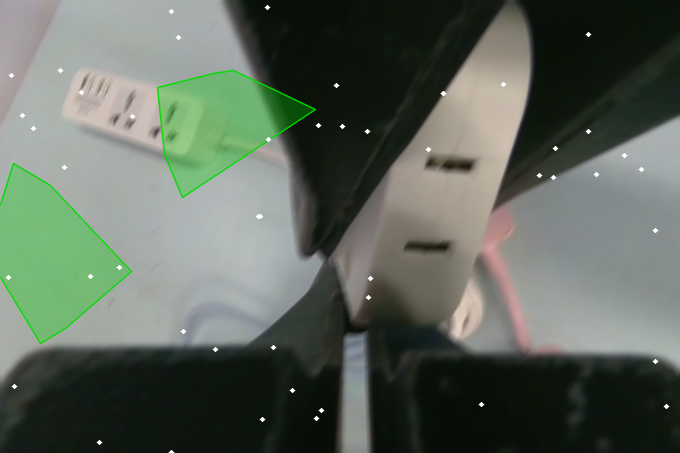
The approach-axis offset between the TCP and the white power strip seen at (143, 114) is 0.227m.
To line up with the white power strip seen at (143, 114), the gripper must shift left.
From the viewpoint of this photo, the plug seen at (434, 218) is 0.067m away.
